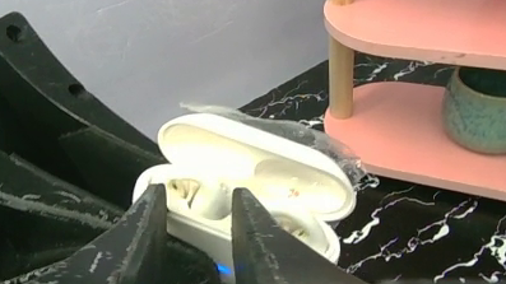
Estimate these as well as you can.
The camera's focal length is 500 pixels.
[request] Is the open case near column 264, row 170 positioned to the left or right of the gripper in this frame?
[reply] right
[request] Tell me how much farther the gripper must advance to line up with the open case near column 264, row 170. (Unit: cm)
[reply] about 1.0 cm
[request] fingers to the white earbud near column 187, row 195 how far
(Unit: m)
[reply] about 0.005 m
